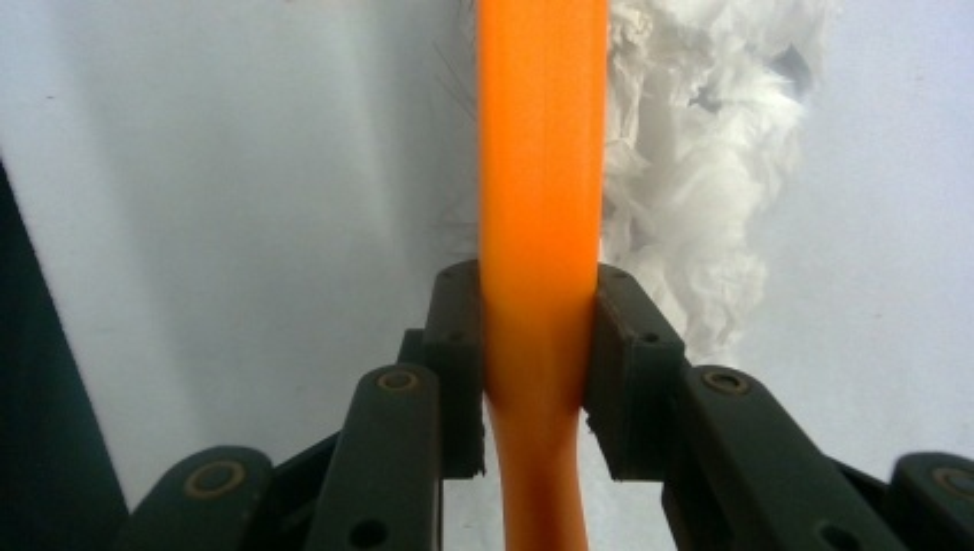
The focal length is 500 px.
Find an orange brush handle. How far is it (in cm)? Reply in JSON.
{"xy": [543, 35], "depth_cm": 7.9}
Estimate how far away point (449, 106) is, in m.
0.152
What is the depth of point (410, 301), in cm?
15.5
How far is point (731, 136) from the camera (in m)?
0.155
